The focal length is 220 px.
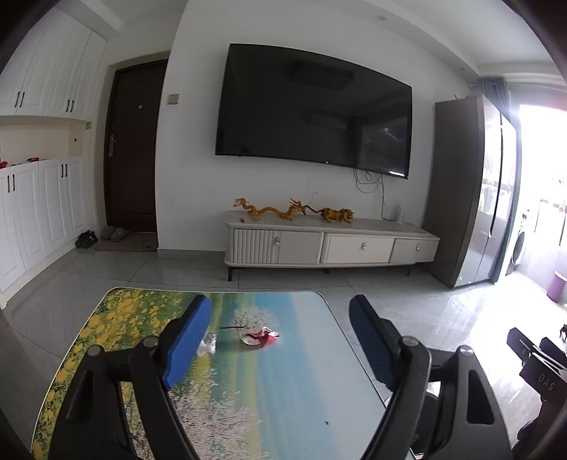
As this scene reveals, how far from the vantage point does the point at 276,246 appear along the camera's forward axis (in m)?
1.403

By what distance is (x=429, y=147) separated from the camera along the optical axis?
5.370ft

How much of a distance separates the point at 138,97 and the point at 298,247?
7.571ft

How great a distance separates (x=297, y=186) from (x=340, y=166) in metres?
0.386

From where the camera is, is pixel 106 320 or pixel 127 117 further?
pixel 127 117

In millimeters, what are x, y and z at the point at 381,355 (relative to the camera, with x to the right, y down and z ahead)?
(41, 48, 72)

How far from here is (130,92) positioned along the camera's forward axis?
61.55 inches

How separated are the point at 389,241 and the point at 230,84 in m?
1.650

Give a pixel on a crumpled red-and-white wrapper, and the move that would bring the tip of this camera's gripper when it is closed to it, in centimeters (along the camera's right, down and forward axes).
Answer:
(260,337), offset (-3.5, 14.5, 23.6)

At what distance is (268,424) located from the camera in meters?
0.223

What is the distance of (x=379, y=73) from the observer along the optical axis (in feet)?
4.205

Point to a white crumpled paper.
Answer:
(206, 345)

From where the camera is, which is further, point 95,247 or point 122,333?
point 95,247

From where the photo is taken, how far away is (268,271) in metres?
1.603

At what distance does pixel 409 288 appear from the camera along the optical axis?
1493 millimetres

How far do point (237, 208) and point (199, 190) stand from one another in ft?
1.042

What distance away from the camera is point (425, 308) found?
1.246 meters

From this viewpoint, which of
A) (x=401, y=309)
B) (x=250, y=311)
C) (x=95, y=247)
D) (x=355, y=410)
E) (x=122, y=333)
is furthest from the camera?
(x=95, y=247)

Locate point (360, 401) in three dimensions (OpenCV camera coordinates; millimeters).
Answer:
(130, 263, 260)
